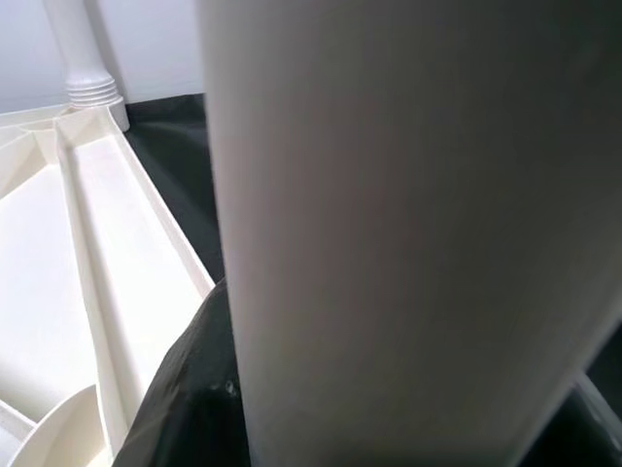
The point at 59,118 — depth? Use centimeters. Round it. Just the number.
39
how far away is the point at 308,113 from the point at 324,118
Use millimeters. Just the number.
2
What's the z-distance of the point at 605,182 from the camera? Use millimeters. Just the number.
44
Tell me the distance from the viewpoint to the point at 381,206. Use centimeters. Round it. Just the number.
5
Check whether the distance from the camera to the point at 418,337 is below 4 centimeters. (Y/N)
N
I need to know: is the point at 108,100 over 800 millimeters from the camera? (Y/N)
N
